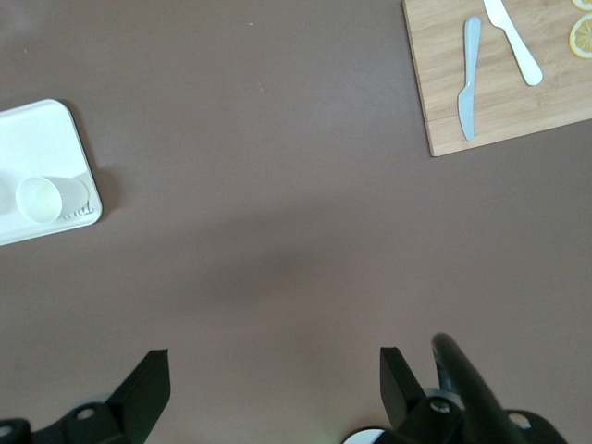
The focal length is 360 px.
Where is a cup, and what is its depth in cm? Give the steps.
Location: (46, 199)
Opposite edges: (52, 177), (52, 221)
Size in pixels = 221 − 177 = 44 px
Actual size ≈ 7.3 cm
Depth = focal length × actual size / size in pixels = 360 × 7.3 / 44 = 59.7 cm
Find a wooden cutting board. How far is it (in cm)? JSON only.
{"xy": [512, 108], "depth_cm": 53.4}
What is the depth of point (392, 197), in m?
0.58
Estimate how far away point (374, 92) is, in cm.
55.3
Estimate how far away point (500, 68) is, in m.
0.52
